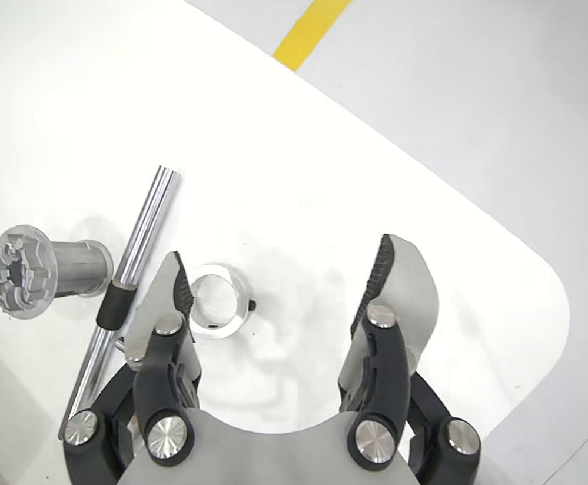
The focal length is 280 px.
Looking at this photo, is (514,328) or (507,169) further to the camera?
(507,169)

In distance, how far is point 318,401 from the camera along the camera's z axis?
0.595ft

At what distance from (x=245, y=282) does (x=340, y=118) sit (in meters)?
0.13

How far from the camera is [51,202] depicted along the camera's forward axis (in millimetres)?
215

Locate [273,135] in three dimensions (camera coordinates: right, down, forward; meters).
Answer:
(-0.016, -0.072, 0.188)

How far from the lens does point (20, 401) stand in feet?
0.71

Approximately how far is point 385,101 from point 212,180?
2.185ft

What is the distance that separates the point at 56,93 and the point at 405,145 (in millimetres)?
700

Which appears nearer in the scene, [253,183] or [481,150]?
[253,183]

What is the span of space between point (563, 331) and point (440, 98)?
0.70 metres

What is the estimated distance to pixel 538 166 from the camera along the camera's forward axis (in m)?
0.66

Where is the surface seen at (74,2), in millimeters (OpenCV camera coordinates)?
(-190, -209, 217)

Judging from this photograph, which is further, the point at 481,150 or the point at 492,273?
the point at 481,150

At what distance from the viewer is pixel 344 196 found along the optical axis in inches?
7.11

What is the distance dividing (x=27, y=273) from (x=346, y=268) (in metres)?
0.18

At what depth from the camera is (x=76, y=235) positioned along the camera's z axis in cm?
21.0

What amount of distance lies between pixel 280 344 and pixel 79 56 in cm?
28.0

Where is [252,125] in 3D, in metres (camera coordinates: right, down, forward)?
(-0.030, -0.080, 0.190)

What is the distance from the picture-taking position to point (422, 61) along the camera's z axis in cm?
69.0

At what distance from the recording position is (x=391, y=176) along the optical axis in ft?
0.58

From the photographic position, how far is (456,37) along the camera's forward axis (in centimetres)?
68.6
